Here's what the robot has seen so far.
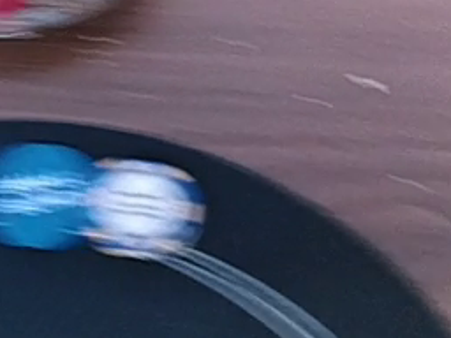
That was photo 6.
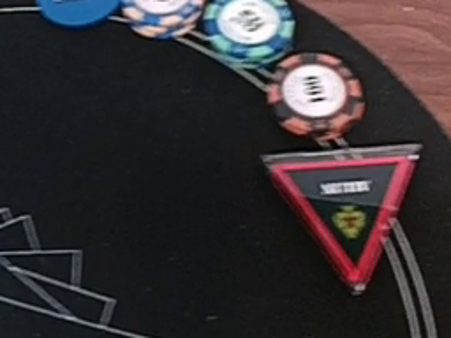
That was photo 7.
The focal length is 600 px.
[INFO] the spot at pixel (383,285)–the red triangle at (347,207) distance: 36 millimeters
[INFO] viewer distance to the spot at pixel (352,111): 257 millimeters
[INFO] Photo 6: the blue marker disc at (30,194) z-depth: 250 millimeters
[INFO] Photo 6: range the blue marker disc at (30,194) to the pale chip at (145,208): 51 millimeters
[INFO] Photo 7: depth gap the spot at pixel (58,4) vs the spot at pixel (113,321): 60 millimeters
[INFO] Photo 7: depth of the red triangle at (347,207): 245 millimeters
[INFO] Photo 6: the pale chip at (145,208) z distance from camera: 248 millimeters
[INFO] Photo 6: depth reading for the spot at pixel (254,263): 254 millimeters
